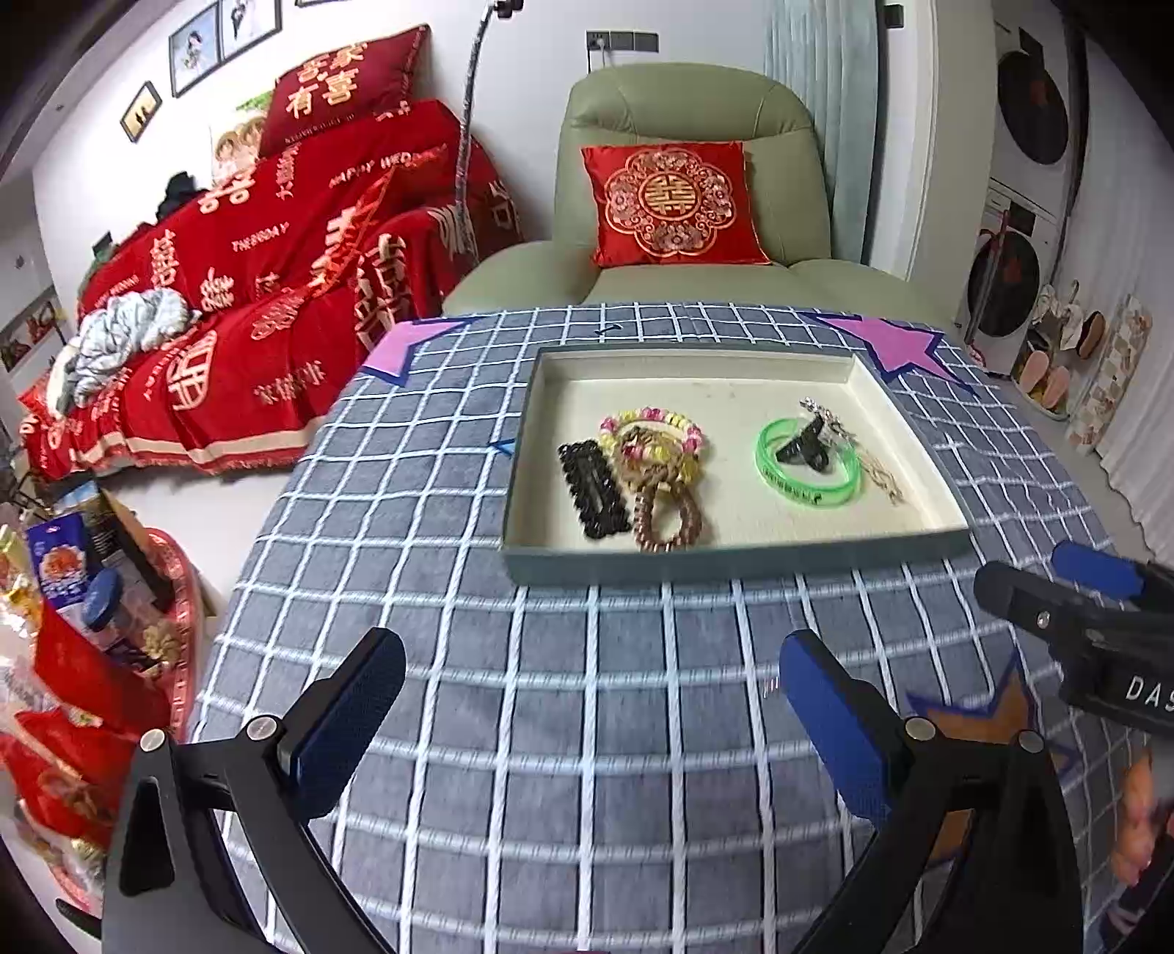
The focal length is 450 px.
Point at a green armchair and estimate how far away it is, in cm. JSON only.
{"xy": [789, 183], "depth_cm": 91.8}
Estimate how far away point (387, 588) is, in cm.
24.7
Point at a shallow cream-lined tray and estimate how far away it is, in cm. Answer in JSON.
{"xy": [734, 555], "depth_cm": 21.8}
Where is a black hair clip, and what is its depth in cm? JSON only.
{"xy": [593, 490], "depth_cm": 28.1}
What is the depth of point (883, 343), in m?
0.442
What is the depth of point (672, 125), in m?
0.904
